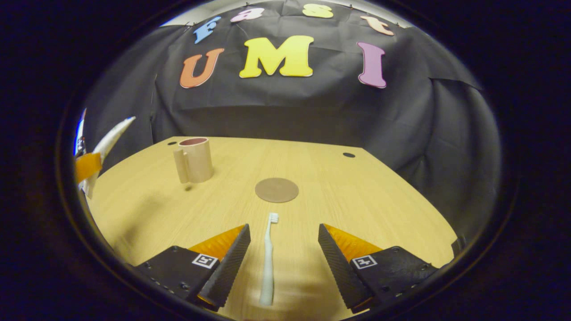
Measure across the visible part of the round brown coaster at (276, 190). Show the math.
Physical span: about 9.5 cm
Opposite edges: (254, 190), (298, 190)
Span in pixels = 298 - 254 = 44 px
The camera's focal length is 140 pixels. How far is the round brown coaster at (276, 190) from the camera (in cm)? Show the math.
Distance from the camera = focal length * physical span / span in pixels = 140 * 9.5 / 44 = 30.2 cm
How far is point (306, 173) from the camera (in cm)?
39.0
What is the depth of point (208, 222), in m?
0.190
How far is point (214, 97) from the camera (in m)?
0.607
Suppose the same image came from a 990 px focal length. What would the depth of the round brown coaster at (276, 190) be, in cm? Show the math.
Distance from the camera = focal length * physical span / span in pixels = 990 * 9.5 / 44 = 213.8 cm
